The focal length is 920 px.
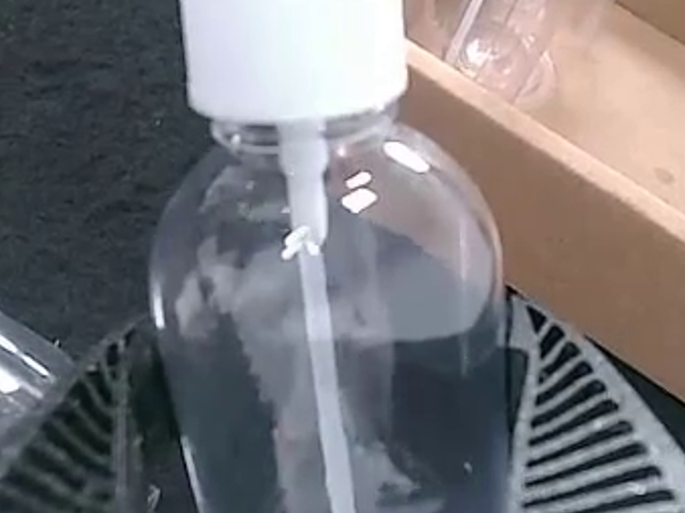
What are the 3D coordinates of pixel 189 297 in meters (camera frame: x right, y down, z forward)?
(-0.019, 0.005, 0.113)

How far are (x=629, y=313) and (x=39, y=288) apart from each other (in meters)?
0.15

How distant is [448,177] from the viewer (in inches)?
4.62

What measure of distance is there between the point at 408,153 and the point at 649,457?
0.04 m

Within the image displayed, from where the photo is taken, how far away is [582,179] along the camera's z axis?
228mm

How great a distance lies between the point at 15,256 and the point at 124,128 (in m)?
0.05

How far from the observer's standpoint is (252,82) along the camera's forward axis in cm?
9.8

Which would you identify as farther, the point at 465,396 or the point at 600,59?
the point at 600,59

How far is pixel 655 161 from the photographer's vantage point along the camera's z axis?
0.30 meters

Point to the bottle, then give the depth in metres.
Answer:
(327,272), 0.106 metres

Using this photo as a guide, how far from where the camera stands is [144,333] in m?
0.12

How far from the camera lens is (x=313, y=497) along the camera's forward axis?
0.12m

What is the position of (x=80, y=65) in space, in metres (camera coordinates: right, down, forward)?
(-0.076, -0.055, 0.265)

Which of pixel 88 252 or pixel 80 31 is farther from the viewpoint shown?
pixel 80 31

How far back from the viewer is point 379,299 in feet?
0.35

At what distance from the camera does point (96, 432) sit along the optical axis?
107mm

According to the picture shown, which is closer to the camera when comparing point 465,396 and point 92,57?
point 465,396

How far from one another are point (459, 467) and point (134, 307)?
0.13 metres
